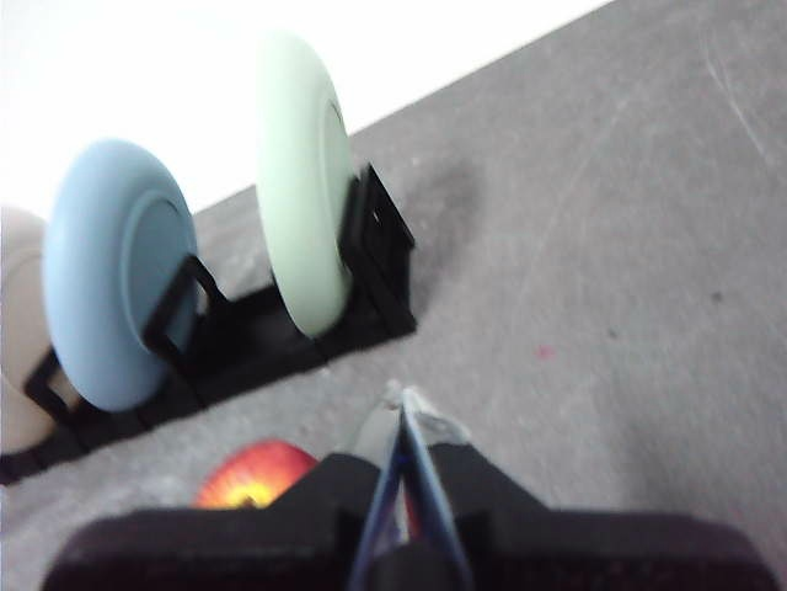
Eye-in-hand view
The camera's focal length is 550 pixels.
- To center the gripper on the blue plate at (118, 240), go left or right?
- Left
- How far away does the blue plate at (118, 240) sit from the point where this was shot?
- 35.6 cm
